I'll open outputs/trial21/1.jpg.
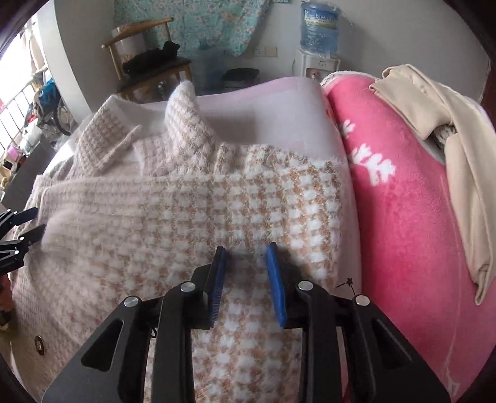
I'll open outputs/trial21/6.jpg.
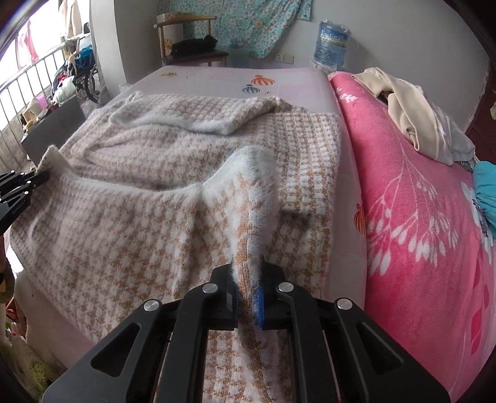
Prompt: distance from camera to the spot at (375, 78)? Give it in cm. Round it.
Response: 34

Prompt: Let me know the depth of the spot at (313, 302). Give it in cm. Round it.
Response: 7

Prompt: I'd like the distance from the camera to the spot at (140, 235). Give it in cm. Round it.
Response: 15

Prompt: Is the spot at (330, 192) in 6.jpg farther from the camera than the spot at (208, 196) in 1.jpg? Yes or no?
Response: yes

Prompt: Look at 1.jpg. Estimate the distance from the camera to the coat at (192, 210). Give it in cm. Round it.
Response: 12

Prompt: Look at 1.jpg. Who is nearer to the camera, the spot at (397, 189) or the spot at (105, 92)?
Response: spot at (397, 189)

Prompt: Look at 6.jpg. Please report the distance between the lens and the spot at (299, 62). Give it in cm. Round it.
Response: 129

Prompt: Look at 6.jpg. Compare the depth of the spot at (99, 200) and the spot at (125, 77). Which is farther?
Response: spot at (125, 77)

